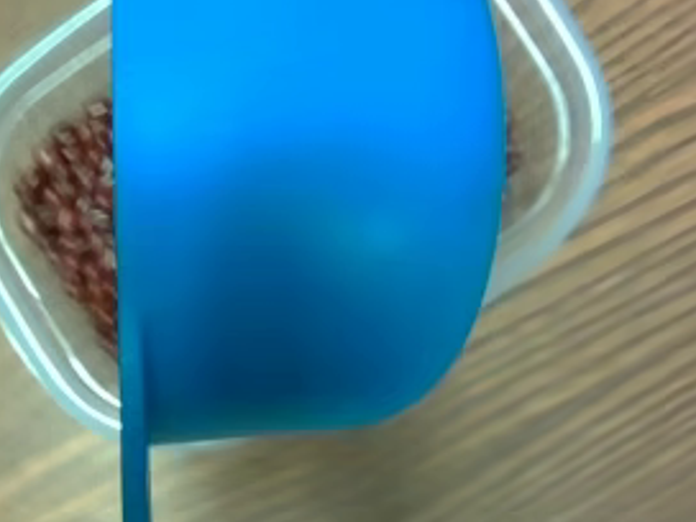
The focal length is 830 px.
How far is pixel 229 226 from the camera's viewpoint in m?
0.092

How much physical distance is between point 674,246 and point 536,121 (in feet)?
0.299

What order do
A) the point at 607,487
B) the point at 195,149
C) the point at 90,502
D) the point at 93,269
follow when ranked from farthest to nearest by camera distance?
the point at 607,487
the point at 90,502
the point at 93,269
the point at 195,149

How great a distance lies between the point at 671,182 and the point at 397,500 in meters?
0.135

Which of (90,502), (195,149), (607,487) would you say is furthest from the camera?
(607,487)

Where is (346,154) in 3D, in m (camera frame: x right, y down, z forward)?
(-0.001, -0.012, 0.096)

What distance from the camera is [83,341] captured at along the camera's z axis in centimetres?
21.1

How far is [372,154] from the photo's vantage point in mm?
98

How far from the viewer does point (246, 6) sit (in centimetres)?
9.6

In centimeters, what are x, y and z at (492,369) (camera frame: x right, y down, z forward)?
(4.5, 3.6, 28.6)

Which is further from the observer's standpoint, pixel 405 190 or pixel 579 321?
pixel 579 321

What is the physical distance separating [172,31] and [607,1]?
238 millimetres

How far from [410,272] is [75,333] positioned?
0.136 metres

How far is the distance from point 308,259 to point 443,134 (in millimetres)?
21

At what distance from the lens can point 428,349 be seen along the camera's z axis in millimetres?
107

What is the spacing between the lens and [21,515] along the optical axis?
0.262 m

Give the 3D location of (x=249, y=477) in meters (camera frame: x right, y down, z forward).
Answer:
(-0.033, 0.072, 0.273)

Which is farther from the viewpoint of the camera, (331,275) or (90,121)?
(90,121)

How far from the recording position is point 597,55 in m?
0.297

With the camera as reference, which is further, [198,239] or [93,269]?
[93,269]

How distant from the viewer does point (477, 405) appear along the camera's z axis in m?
0.284

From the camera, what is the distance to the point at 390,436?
280 mm

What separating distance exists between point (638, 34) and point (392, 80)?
223mm
